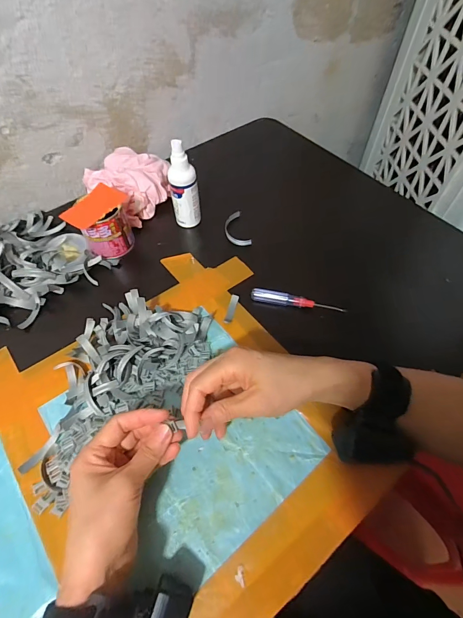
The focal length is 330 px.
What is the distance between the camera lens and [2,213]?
0.505 m

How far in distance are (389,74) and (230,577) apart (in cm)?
103.4

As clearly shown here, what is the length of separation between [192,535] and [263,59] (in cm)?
75.1

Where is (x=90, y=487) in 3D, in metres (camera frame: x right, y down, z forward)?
(-0.110, 0.140, 0.256)

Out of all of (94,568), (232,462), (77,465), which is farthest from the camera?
(232,462)

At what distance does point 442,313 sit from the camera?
519mm

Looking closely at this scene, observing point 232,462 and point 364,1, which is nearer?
point 232,462

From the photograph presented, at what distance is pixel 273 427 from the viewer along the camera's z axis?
352 mm

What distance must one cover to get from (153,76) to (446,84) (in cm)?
52.7

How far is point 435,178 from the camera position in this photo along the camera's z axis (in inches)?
26.03

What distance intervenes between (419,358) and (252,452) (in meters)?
0.421

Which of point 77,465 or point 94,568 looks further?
point 77,465

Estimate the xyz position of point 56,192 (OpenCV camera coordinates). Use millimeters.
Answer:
(-287, -191, 535)

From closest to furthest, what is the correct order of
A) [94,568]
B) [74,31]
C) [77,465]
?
1. [94,568]
2. [77,465]
3. [74,31]

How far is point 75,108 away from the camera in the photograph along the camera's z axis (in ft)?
1.557

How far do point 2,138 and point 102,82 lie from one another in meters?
0.161

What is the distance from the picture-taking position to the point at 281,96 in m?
0.697

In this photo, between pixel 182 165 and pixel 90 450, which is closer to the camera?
pixel 90 450

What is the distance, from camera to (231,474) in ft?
1.072

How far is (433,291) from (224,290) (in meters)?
0.346

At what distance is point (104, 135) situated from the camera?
0.523 metres

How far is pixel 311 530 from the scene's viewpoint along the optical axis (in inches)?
11.92

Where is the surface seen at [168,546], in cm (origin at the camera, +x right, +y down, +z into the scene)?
(-5.7, 21.4, 29.4)
